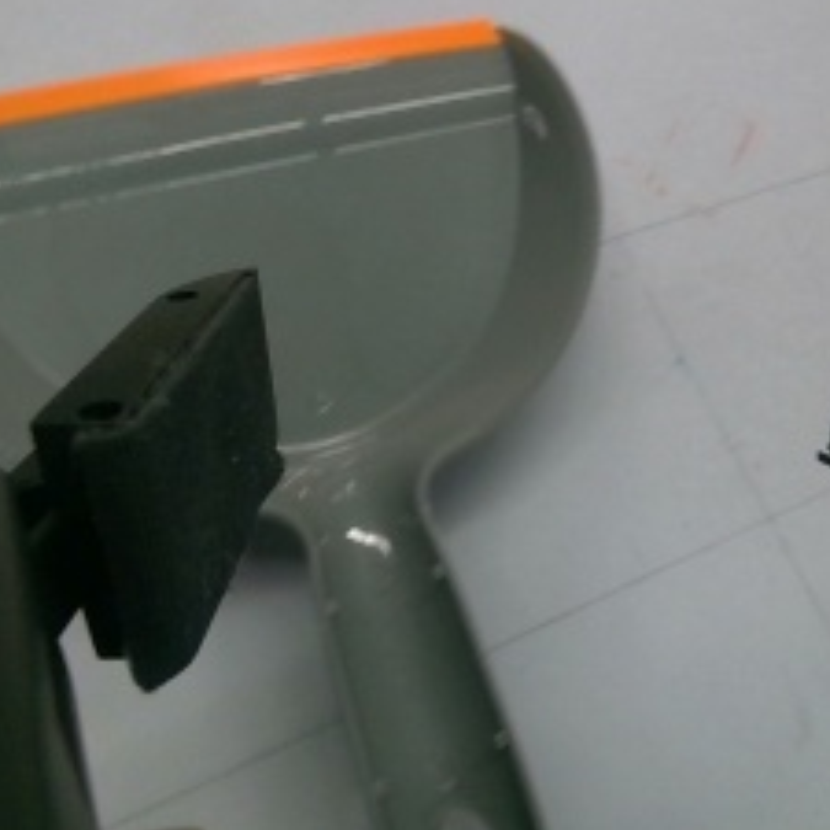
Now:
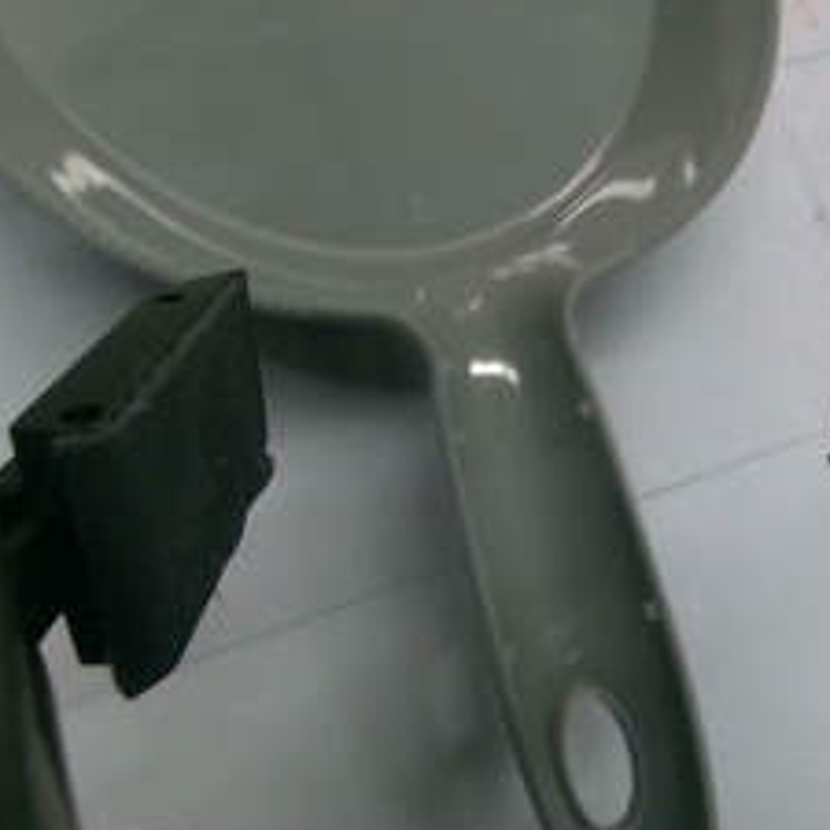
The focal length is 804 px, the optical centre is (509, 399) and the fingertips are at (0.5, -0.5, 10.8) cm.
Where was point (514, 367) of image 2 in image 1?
[386, 537]
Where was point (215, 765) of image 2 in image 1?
out of view
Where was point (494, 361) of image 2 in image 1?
[371, 532]
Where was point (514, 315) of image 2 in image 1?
[385, 491]
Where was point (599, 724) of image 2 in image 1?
out of view
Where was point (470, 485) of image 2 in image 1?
[345, 646]
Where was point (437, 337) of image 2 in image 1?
[311, 522]
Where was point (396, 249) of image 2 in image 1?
[299, 441]
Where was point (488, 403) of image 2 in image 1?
[368, 569]
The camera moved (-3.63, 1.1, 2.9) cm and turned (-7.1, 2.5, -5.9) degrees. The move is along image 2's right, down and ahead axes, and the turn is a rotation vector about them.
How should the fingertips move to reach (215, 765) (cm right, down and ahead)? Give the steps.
In image 1: out of view, so can't triangulate
Depth: about 13.9 cm
Right of the camera = (x - centre x) * depth / focal length = (215 - 509) * 13.9 / 804 = -5.1 cm
Down from the camera = (y - centre y) * depth / focal length = (765 - 399) * 13.9 / 804 = 6.3 cm
Offset = (right, down, depth) - fingertips = (-5.1, 6.3, 13.9) - (0.5, -0.5, 10.8) = (-5.6, 6.8, 3.1) cm
If I closed now, would that point be between the fingertips? no
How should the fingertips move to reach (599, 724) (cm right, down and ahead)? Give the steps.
In image 1: out of view, so can't triangulate
Depth: about 15.6 cm
Right of the camera = (x - centre x) * depth / focal length = (599 - 509) * 15.6 / 804 = 1.7 cm
Down from the camera = (y - centre y) * depth / focal length = (724 - 399) * 15.6 / 804 = 6.3 cm
Offset = (right, down, depth) - fingertips = (1.7, 6.3, 15.6) - (0.5, -0.5, 10.8) = (1.2, 6.8, 4.8) cm
If I closed now, would that point be between the fingertips? no
